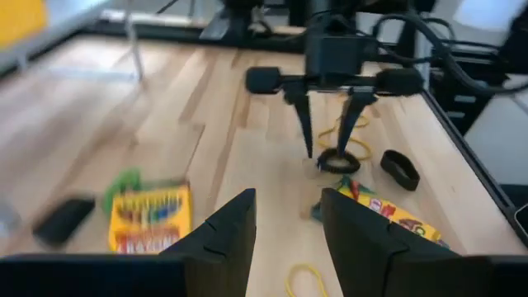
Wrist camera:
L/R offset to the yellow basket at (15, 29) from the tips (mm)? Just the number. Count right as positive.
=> -230
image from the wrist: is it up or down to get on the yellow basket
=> up
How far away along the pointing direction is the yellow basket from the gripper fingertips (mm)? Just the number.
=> 156
